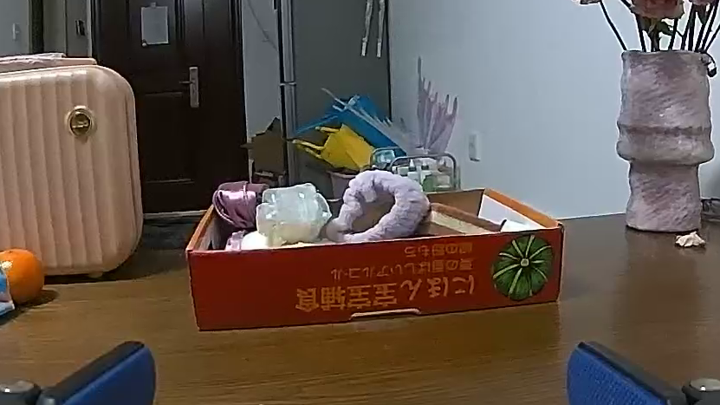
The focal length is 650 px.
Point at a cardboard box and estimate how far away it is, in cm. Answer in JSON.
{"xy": [321, 284], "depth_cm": 52.4}
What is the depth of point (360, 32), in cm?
321.9
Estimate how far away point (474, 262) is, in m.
0.539
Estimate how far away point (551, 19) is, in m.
1.533
